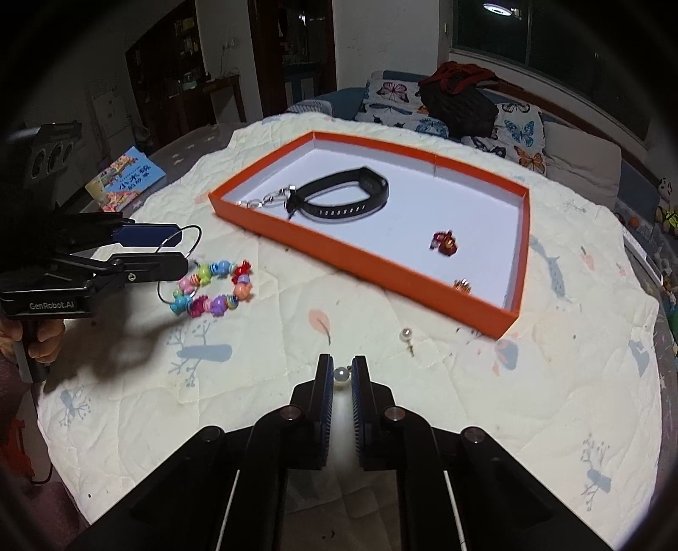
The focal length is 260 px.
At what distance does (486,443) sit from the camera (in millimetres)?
58

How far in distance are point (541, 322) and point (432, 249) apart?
10.9cm

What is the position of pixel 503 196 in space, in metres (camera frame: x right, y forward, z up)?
(0.185, 0.238, 0.109)

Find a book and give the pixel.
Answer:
[126, 178]

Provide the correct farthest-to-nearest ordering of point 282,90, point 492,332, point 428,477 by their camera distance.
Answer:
1. point 282,90
2. point 492,332
3. point 428,477

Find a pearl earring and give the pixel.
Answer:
[340,374]

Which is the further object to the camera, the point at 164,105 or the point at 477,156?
the point at 164,105

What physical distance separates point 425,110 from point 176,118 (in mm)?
2149

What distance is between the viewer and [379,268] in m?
0.170

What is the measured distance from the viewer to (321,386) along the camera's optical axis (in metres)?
0.094

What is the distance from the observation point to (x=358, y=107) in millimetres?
1346

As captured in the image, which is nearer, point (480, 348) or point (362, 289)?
point (480, 348)

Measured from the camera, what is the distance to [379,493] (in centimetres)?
10.3

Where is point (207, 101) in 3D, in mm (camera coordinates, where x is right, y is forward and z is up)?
(-1517, 2075, 2169)

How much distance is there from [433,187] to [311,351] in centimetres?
22.2

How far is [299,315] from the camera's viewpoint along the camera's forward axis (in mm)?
175

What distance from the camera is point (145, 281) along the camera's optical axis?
0.124 metres

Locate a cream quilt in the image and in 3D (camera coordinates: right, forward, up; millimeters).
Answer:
(551, 381), at (145, 127, -61)

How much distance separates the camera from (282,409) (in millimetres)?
80

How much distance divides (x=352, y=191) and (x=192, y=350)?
21.5cm
